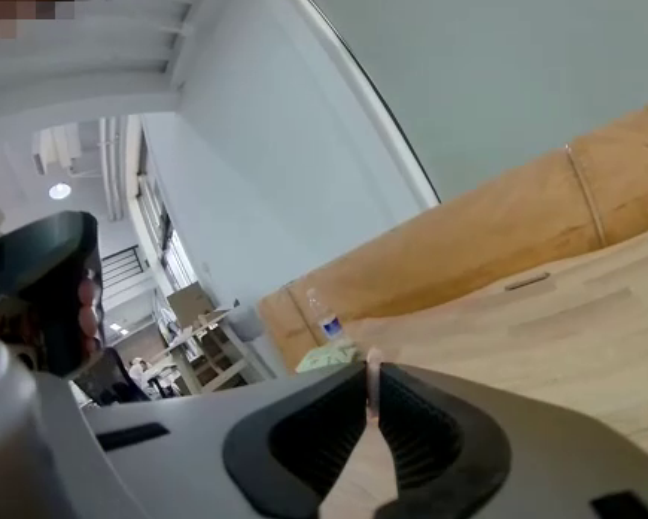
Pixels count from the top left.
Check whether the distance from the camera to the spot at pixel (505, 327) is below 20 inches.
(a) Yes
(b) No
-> a
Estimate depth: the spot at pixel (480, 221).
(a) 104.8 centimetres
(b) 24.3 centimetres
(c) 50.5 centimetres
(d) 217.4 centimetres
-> c
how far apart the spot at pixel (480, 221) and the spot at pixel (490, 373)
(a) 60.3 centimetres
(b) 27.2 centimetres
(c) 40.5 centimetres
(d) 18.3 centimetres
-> c
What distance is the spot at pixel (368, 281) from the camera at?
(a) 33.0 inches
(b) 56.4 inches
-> a
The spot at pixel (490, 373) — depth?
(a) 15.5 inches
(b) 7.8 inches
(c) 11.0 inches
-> c
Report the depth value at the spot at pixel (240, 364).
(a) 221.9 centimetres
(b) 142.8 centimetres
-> b
